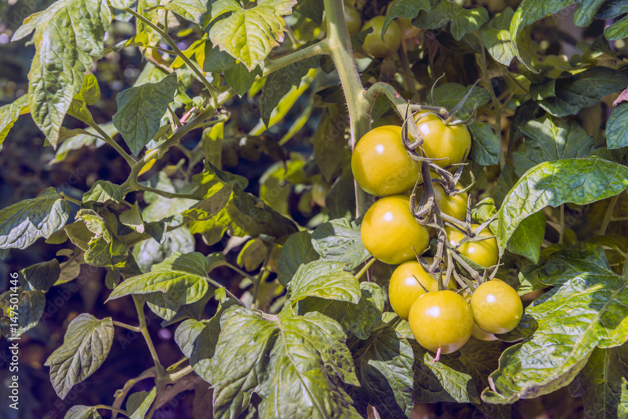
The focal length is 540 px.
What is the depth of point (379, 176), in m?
0.40
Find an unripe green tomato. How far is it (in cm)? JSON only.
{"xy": [384, 163], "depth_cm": 39.3}
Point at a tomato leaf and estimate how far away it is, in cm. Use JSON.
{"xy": [171, 279], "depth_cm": 44.0}
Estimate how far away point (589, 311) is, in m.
0.39
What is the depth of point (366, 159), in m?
0.40
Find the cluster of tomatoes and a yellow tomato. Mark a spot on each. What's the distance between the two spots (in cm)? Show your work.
Cluster of tomatoes: pixel (413, 239), depth ≈ 39.9 cm
Yellow tomato: pixel (393, 231), depth ≈ 39.4 cm
Gap in the image plane ≈ 1.7 cm
Depth gap = 39.9 − 39.4 = 0.5 cm
Straight-line distance = √(gap in the image plane² + depth gap²) = √(1.7² + 0.5²) = 1.8 cm
